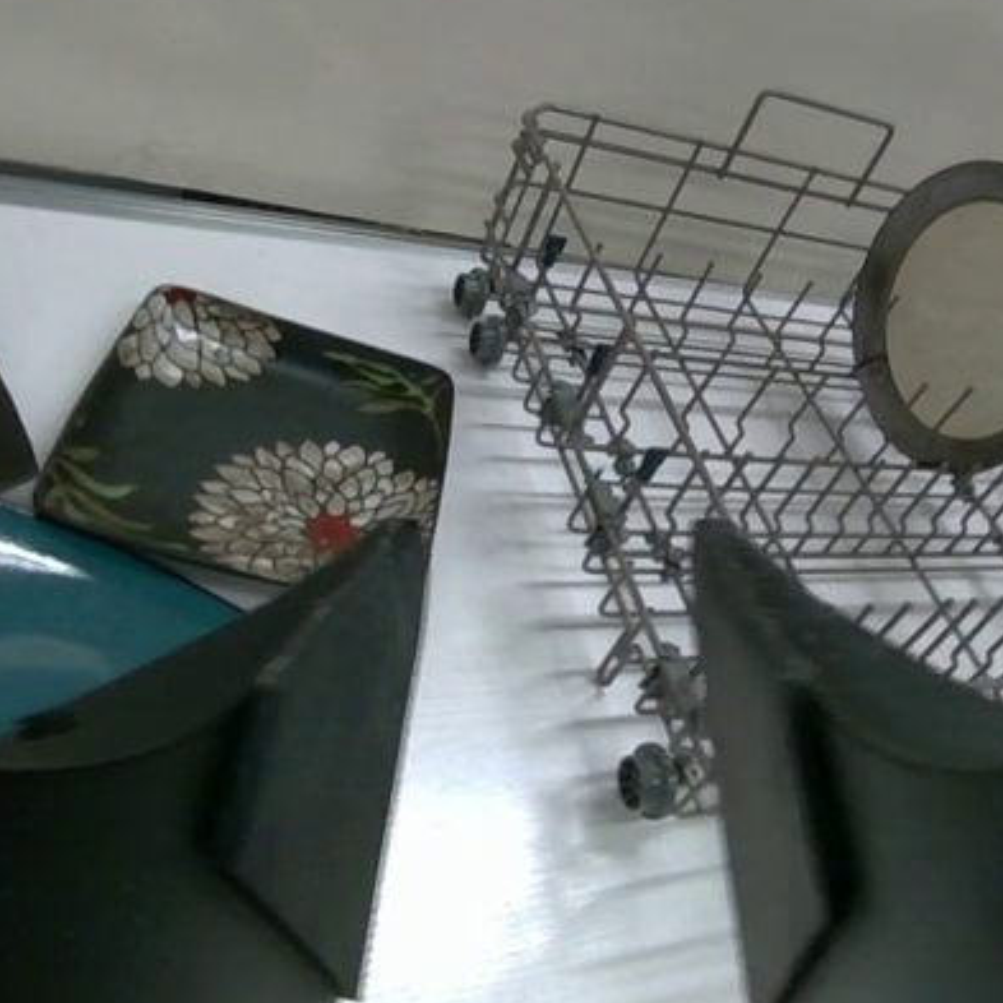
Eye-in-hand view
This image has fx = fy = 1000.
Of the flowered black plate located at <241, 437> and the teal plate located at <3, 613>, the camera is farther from the flowered black plate.
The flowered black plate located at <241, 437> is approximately 193mm in width.
